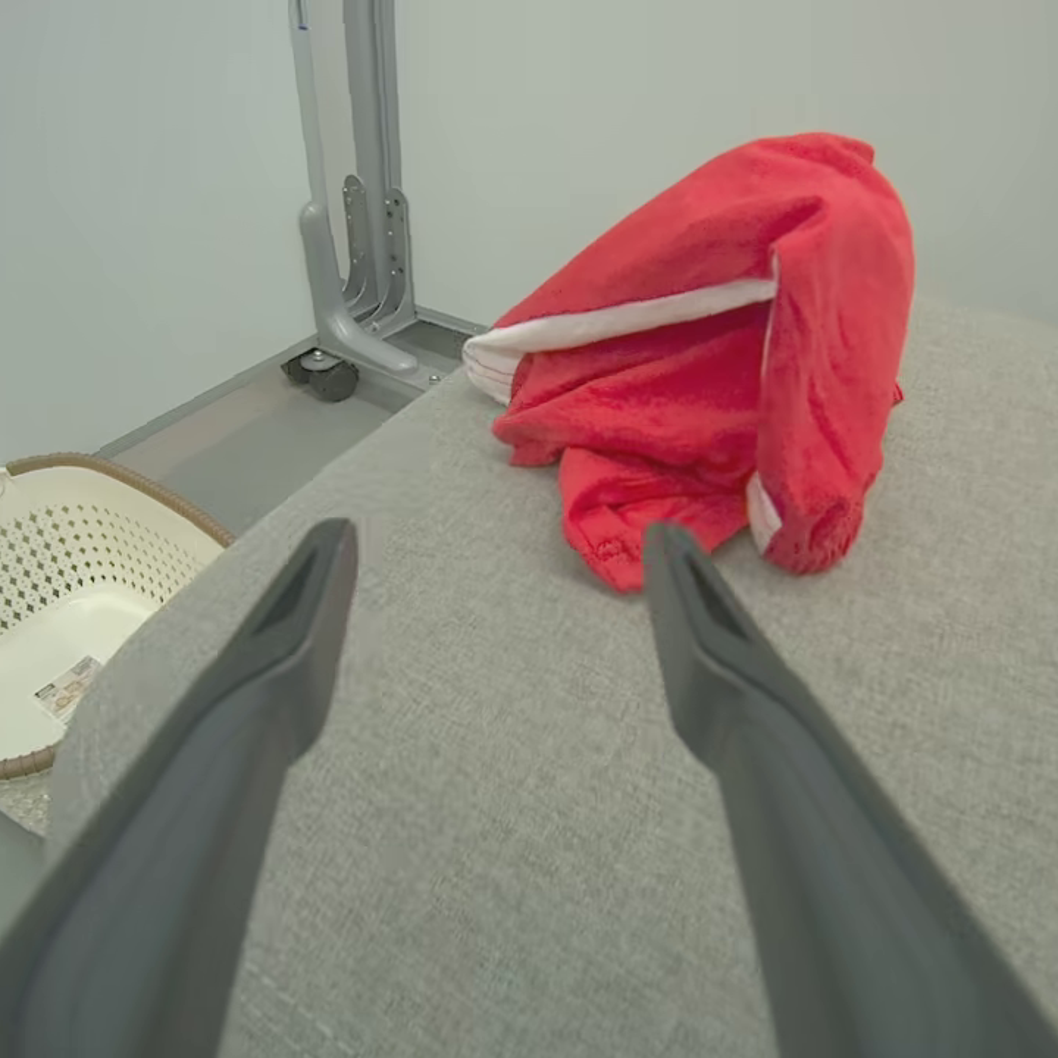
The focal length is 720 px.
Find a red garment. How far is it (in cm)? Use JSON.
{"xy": [688, 365], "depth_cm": 24.1}
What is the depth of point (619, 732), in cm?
20.3
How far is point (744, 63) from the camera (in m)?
0.667
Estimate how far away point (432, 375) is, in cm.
94.0
